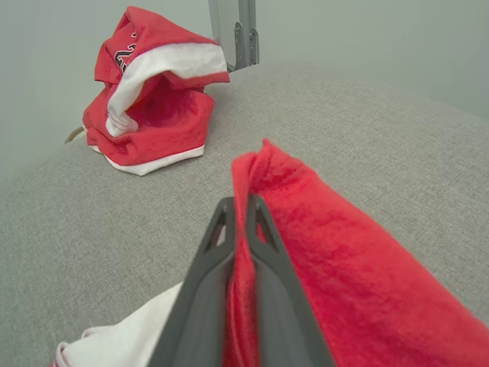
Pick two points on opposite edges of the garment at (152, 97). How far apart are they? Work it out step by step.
Real size ~ 14.6 cm
Endpoints: (126, 171), (178, 26)
Apparent size = sqrt((178 - 126)**2 + (171 - 26)**2) = 154 px
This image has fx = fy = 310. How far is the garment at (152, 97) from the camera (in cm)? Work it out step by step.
Distance from the camera = focal length * real size / apparent size = 310 * 14.6 / 154 = 29.4 cm
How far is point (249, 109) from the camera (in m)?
0.353
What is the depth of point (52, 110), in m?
0.754
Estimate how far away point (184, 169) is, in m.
0.286
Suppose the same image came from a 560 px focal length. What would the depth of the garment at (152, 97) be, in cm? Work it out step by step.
Distance from the camera = focal length * real size / apparent size = 560 * 14.6 / 154 = 53.1 cm
